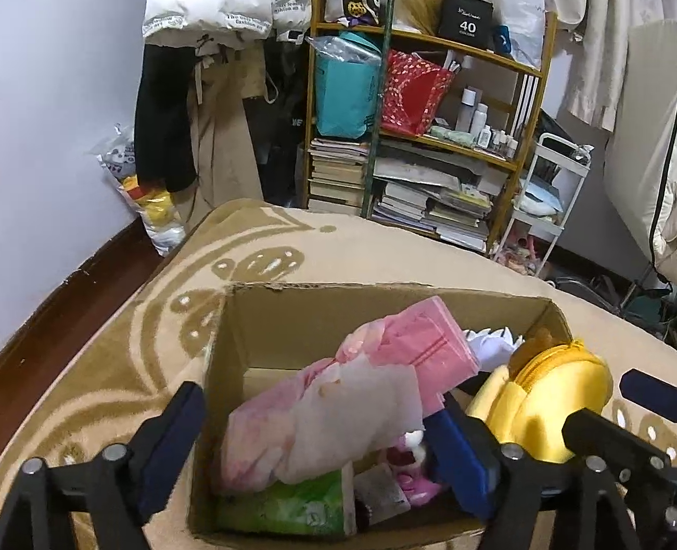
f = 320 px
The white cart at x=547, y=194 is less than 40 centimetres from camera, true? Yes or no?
No.
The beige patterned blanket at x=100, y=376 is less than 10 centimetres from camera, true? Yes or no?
No.
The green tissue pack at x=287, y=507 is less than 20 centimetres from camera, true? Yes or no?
Yes.
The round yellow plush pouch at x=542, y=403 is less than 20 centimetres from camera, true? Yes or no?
Yes.
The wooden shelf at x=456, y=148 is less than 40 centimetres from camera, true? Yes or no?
No.
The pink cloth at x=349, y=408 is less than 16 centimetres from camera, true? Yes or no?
Yes.
